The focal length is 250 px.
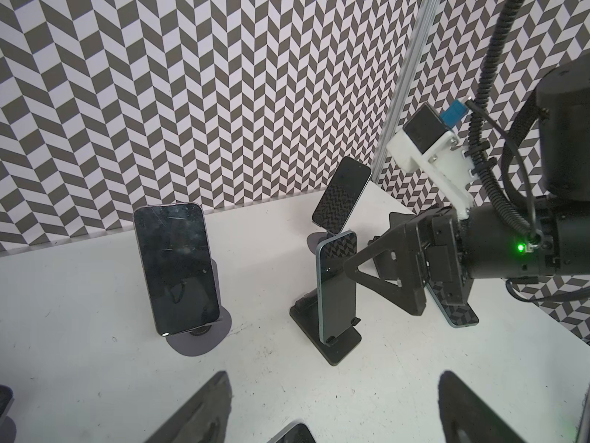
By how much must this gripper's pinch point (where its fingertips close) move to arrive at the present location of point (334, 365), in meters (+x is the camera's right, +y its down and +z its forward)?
(0.048, 0.146, 0.265)

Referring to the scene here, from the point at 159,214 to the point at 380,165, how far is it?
0.737 meters

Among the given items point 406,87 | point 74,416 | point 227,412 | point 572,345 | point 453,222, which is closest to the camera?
point 227,412

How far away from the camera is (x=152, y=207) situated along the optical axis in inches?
12.26

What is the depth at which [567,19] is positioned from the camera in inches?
17.26

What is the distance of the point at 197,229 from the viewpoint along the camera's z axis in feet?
1.081

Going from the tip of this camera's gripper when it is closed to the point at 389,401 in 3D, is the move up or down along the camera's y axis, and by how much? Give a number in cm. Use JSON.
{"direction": "down", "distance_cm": 18.3}

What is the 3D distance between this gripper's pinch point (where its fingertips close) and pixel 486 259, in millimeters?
159

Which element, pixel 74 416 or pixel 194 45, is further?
pixel 194 45

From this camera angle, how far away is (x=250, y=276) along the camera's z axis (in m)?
0.471

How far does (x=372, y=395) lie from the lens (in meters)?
0.327

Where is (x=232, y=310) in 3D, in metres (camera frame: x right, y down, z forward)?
(-0.099, 0.140, 0.413)

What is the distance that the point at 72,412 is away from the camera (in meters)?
0.297

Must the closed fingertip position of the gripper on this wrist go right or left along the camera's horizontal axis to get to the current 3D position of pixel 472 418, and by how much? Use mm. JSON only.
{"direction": "right", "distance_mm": 36}

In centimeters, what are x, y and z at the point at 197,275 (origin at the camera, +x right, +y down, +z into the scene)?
(-12.2, 6.8, 33.3)

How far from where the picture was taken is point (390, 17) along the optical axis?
0.612 m

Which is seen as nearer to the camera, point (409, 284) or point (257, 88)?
point (409, 284)

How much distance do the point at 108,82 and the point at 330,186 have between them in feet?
1.258

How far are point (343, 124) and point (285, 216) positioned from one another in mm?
304

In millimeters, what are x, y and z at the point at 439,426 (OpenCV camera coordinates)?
(201, 267, 301)

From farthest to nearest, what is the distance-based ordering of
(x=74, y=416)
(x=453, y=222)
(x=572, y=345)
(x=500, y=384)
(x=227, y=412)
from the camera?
(x=572, y=345)
(x=500, y=384)
(x=74, y=416)
(x=453, y=222)
(x=227, y=412)

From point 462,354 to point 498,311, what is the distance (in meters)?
0.174

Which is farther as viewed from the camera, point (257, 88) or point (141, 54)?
point (257, 88)

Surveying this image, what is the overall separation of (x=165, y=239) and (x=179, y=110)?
0.907 feet

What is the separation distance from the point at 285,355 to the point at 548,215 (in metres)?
0.345

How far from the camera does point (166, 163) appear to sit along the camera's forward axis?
52.9 cm

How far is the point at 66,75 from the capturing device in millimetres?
403
